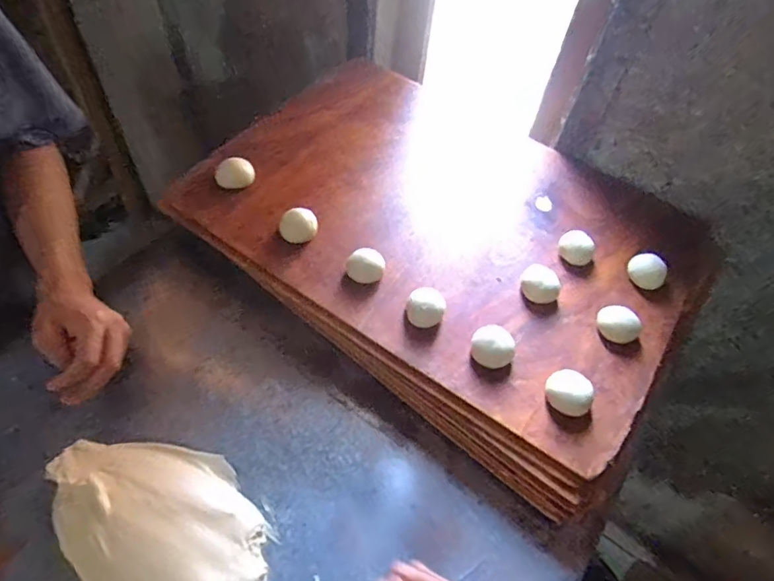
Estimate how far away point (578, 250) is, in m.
0.597
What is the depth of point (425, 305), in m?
0.532
